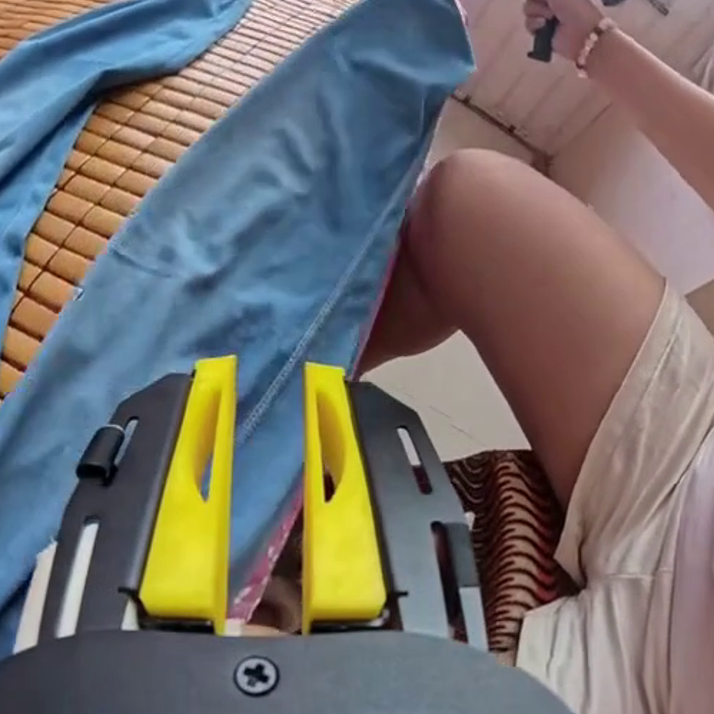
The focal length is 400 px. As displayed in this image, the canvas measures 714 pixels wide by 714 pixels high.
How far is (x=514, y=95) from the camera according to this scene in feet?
4.80

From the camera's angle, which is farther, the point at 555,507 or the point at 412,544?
the point at 555,507

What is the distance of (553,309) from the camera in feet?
1.08

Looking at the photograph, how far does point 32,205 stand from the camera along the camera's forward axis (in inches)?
9.69

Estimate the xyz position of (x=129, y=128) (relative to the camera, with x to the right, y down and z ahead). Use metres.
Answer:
(-0.209, -0.226, 0.311)

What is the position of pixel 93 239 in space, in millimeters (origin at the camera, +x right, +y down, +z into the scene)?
(-201, -94, 262)

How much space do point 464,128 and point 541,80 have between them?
391 millimetres

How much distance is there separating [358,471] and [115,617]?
0.185 ft

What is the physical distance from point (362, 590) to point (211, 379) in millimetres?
67

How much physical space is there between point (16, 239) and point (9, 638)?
11.39 inches

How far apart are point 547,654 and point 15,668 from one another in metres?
0.36

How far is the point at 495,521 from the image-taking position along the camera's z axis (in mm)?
347

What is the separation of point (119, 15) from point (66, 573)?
0.59 m

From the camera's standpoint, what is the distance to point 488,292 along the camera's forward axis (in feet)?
1.20

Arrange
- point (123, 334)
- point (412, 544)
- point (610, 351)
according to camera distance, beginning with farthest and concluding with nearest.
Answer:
point (610, 351)
point (123, 334)
point (412, 544)

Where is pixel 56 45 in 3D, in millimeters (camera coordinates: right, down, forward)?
(-327, -374, 297)

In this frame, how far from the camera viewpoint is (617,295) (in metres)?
0.31

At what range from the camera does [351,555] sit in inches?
2.74

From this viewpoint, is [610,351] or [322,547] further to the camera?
[610,351]

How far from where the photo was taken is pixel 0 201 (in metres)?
0.23

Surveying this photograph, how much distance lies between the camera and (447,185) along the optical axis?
0.39 m

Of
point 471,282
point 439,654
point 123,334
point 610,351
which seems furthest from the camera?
point 471,282

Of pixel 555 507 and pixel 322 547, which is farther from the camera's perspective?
pixel 555 507
